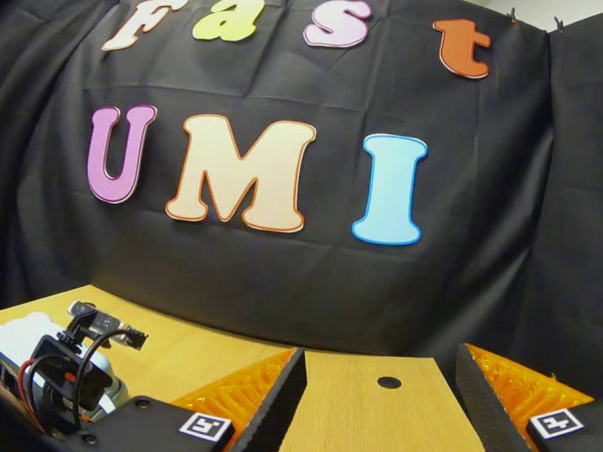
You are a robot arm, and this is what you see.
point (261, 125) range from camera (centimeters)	71.9
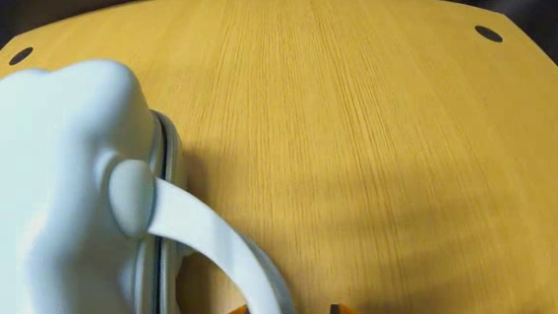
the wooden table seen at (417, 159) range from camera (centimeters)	26.3
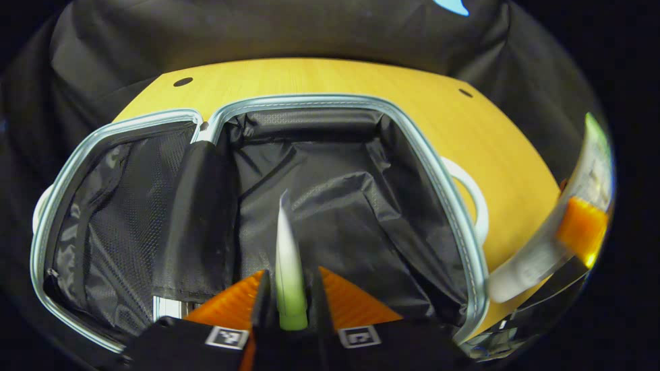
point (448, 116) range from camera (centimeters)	39.4
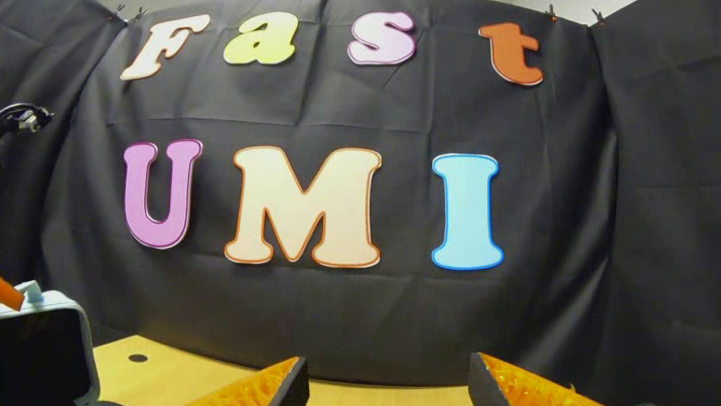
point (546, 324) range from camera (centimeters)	68.0
